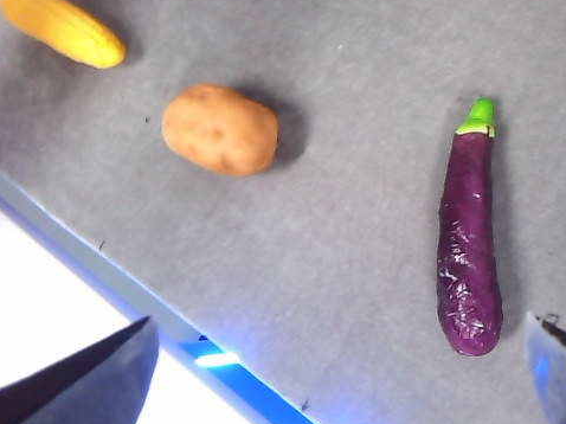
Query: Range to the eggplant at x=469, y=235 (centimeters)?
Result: 34.2 cm
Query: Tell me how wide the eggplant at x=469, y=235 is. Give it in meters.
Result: 0.033 m
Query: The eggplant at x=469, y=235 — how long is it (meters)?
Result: 0.153 m
